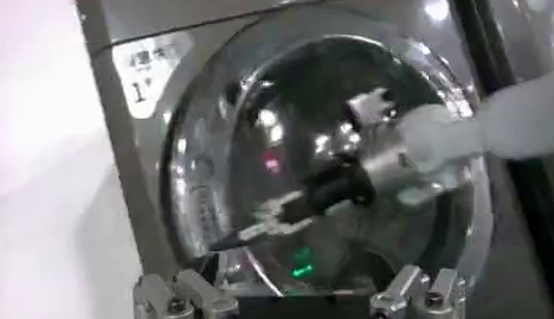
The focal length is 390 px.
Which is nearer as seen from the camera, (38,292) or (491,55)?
(491,55)

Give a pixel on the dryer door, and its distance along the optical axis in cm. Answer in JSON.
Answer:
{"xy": [336, 126], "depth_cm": 65.5}

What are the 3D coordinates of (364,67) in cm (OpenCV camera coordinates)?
(14.7, -15.5, 66.2)

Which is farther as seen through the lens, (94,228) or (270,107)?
(94,228)

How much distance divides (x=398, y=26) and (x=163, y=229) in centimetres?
54.0

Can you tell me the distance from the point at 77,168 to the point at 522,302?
4.248ft

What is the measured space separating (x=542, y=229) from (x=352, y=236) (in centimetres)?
40.2

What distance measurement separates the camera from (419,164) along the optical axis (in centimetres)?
50.8

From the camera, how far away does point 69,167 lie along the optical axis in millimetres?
1308

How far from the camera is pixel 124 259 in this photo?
1292 millimetres

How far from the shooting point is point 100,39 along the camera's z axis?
2.041 ft

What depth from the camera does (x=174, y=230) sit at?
0.58 m

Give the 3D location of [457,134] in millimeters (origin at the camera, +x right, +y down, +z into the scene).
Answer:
(231, -32, 499)

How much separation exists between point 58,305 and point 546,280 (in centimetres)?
133.1

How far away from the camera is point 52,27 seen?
138.0cm

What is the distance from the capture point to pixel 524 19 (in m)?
0.78

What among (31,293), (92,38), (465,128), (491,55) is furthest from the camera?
(31,293)

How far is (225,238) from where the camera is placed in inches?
22.40
